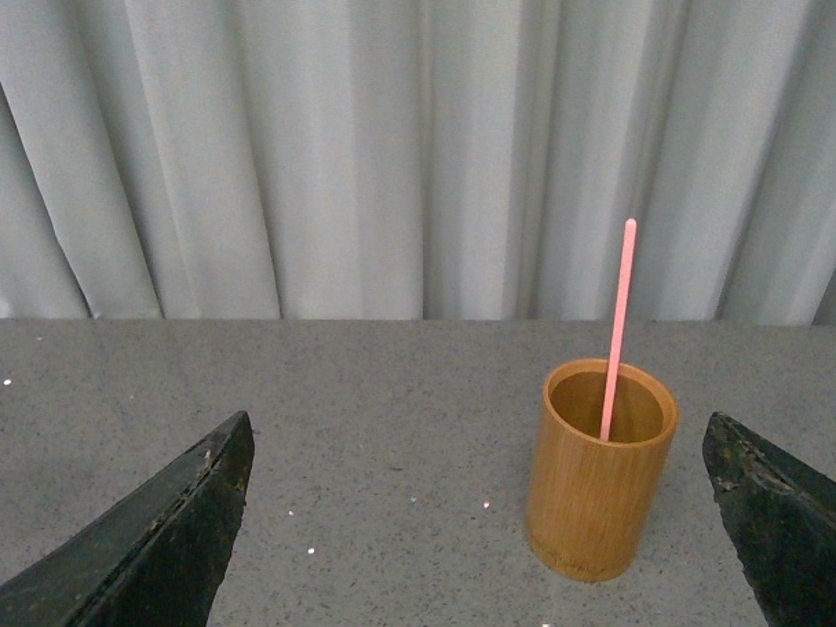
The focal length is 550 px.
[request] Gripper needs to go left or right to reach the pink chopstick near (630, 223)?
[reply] right
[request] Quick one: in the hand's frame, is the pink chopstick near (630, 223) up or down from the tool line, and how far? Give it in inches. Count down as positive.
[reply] 2.6
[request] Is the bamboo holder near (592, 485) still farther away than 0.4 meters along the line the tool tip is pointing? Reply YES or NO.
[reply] NO.
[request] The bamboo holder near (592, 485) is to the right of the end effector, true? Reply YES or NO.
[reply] YES.
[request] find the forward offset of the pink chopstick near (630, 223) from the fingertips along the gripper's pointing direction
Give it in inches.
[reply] 10.3
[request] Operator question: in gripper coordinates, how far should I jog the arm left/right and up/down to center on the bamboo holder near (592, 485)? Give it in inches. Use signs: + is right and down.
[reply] (3.6, 7.4)
